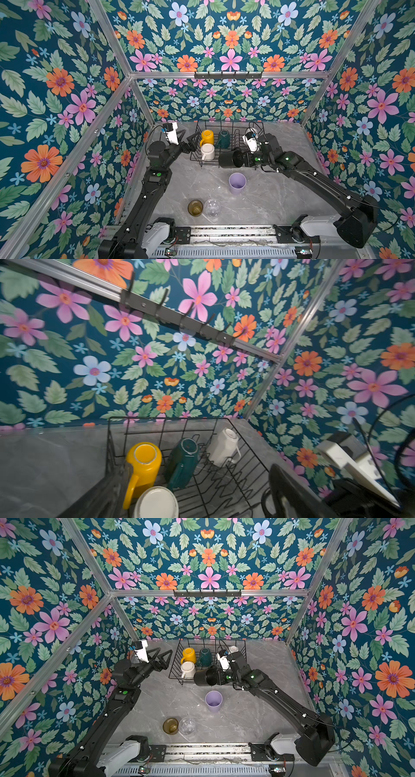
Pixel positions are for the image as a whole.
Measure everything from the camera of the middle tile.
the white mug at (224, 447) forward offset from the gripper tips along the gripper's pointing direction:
0.289m
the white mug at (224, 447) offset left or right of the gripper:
right: 0.089m
